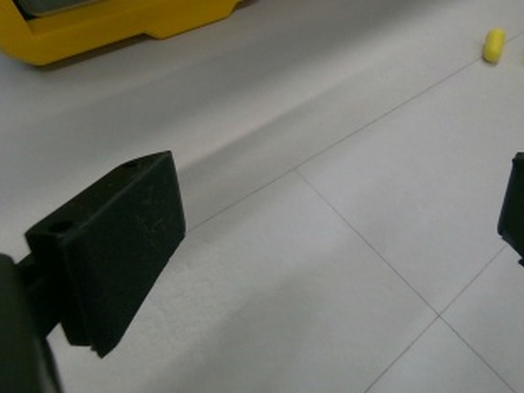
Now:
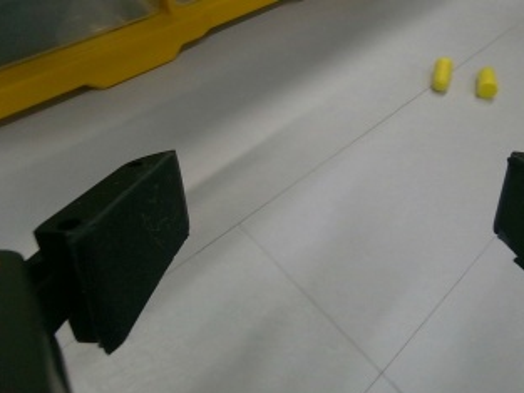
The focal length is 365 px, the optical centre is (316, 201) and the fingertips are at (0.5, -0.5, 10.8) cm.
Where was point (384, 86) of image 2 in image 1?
[435, 53]
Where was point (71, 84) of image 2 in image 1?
[131, 30]
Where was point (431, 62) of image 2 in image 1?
[484, 33]
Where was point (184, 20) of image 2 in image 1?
out of view
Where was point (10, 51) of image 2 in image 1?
out of view
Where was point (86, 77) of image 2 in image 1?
[145, 25]
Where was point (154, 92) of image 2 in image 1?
[209, 45]
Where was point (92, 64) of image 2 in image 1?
[151, 12]
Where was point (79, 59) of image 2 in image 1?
[141, 5]
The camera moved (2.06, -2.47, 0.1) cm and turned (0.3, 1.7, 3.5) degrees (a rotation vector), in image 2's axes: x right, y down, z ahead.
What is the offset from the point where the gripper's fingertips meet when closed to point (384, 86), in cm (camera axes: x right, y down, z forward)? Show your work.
In image 1: (435, 53)
Lens distortion: small
Corrected for the turn = (435, 53) rotated by (-0.3, -1.7, -3.5) degrees = (414, 50)
Shift in y = 50 - 86 = -36 px
Pixels from centre = 50 - 201 = -151 px
Depth = (focal length * move down - pixels from centre * move ahead) / shift = (365 * (-2.47) - (-151) * 0.1) / (-36) = (-901.55 - (-15.1)) / (-36) = -886.45 / (-36) = 24.6 cm
Right of the camera = (x - centre x) * depth / focal length = (384 - 316) * 24.6 / 365 = 4.6 cm
Down from the camera = (y - centre y) * depth / focal length = (86 - 201) * 24.6 / 365 = -7.8 cm
Offset = (right, down, depth) - fingertips = (4.6, -7.8, 24.6) - (0.5, -0.5, 10.8) = (4.1, -7.3, 13.8) cm
Between the fingers? no
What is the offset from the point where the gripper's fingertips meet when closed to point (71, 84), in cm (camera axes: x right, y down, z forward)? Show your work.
In image 1: (131, 30)
Lens distortion: small
Corrected for the turn = (131, 30) rotated by (-0.3, -1.7, -3.5) degrees = (107, 42)
Shift in y = 42 - 84 = -42 px
Pixels from centre = 42 - 201 = -159 px
Depth = (focal length * move down - pixels from centre * move ahead) / shift = (365 * (-2.47) - (-159) * 0.1) / (-42) = (-901.55 - (-15.9)) / (-42) = -885.65 / (-42) = 21.1 cm
Right of the camera ≈ -14.4 cm
Down from the camera ≈ -6.8 cm
Offset = (right, down, depth) - fingertips = (-14.4, -6.8, 21.1) - (0.5, -0.5, 10.8) = (-14.9, -6.3, 10.3) cm
Between the fingers? no
